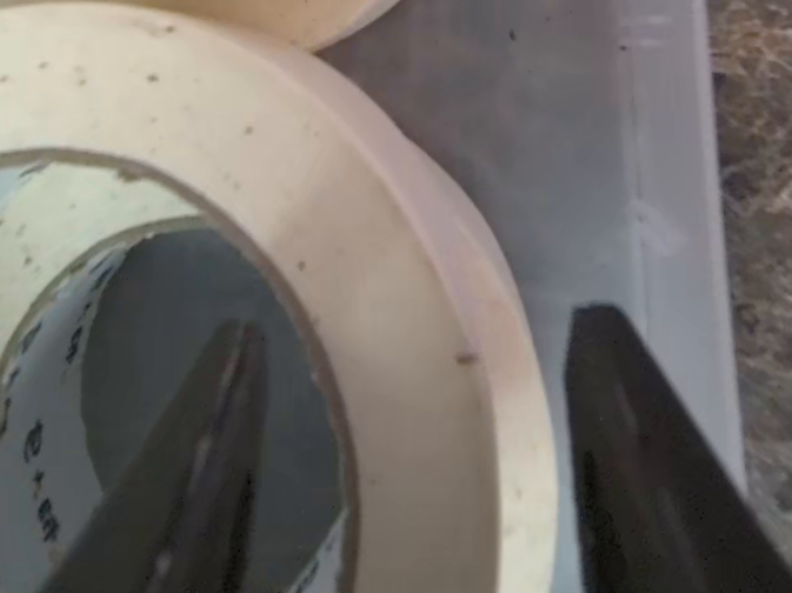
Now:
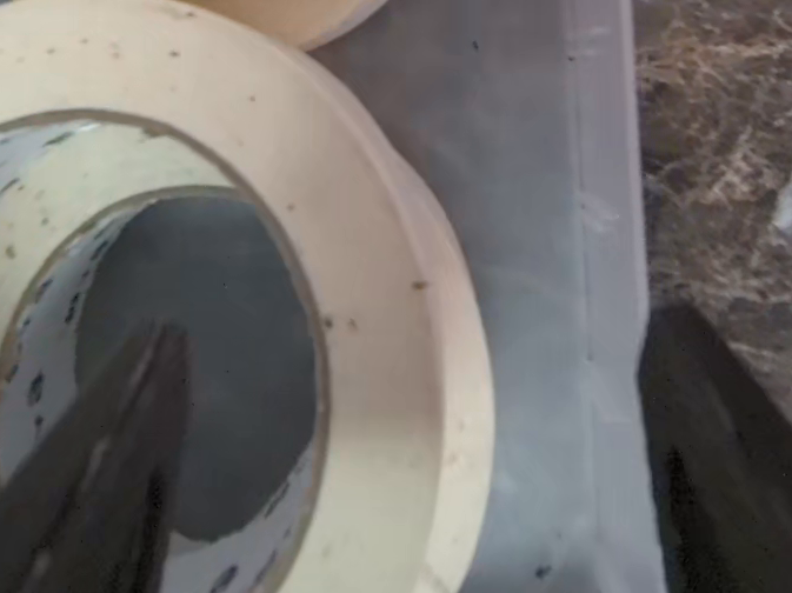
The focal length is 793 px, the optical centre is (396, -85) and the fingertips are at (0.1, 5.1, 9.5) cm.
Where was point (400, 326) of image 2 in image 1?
[442, 397]
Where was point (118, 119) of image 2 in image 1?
[87, 159]
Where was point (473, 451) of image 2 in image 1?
[534, 521]
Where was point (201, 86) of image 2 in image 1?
[186, 117]
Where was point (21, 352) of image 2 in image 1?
[10, 407]
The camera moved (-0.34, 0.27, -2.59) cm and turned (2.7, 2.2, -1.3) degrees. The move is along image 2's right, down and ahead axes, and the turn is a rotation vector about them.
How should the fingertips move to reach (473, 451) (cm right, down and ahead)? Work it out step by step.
Match in image 1: (534, 521)
Lens distortion: small
With the camera's turn undone = (534, 521) rotated by (-2.7, -2.2, 1.3) degrees = (493, 581)
Disparity in y = 581 - 451 = 130 px
Pixels from centre = 581 - (-85) = 666 px
Depth = (focal length × move down - pixels from centre × move ahead) / disparity = (793 × 0.27 - 666 × (-2.59)) / 130 = (214.11 - (-1724.94)) / 130 = 1939.05 / 130 = 14.9 cm
Right of the camera ≈ 1.4 cm
Down from the camera ≈ 9.4 cm
From the fingertips = (right, down, depth) - fingertips = (1.4, 9.4, 14.9) - (0.1, 5.1, 9.5) = (1.3, 4.3, 5.4) cm
Would the fingertips close on that exact spot? no
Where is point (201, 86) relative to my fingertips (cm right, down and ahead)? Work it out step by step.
Match in image 1: (186, 117)
Lens distortion: small
With the camera's turn undone = (186, 117) rotated by (-2.7, -2.2, 1.3) degrees = (145, 155)
Disparity in y = 155 - 86 = 69 px
Pixels from centre = 155 - (-85) = 240 px
Depth = (focal length × move down - pixels from centre × move ahead) / disparity = (793 × 0.27 - 240 × (-2.59)) / 69 = (214.11 - (-621.6)) / 69 = 835.71 / 69 = 12.1 cm
Right of the camera ≈ -3.0 cm
Down from the camera ≈ 2.4 cm
From the fingertips = (right, down, depth) - fingertips = (-3.0, 2.4, 12.1) - (0.1, 5.1, 9.5) = (-3.1, -2.7, 2.6) cm
Would the fingertips close on that exact spot? no
